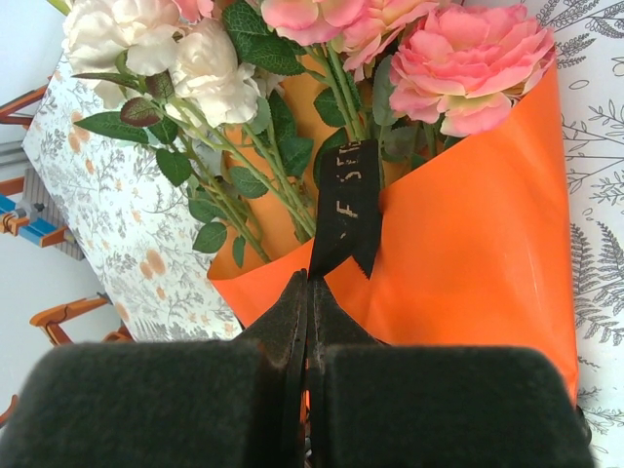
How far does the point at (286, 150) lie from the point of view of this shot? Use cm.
29.2
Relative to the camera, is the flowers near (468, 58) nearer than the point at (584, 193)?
Yes.
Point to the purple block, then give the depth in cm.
No purple block in this image.
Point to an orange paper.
(468, 253)
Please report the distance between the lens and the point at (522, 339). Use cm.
21.8
